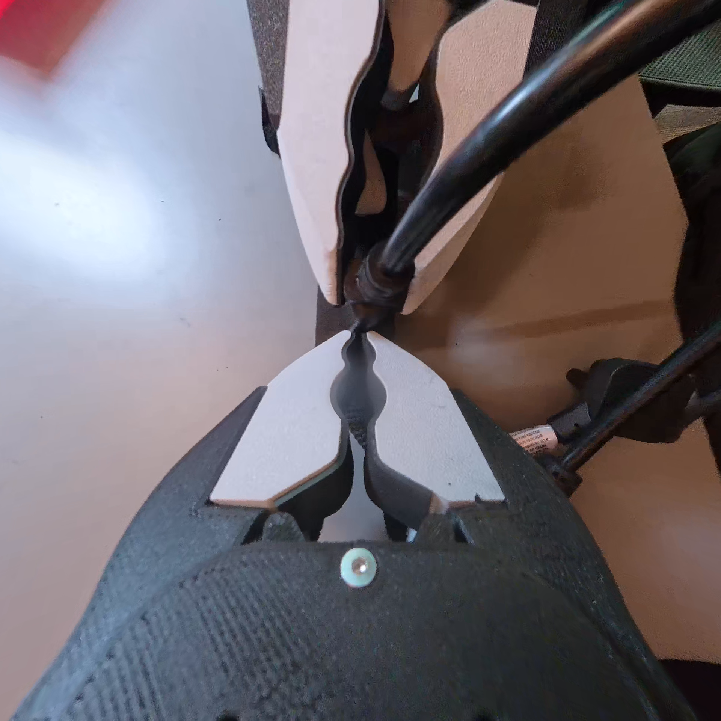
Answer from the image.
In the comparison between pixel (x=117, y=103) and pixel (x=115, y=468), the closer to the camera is pixel (x=115, y=468).
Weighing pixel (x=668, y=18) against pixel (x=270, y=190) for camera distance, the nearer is pixel (x=668, y=18).
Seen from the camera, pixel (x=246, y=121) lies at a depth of 7.5 inches.
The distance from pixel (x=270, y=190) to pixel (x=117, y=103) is 4.4 inches.
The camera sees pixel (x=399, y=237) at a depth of 3.0 inches.
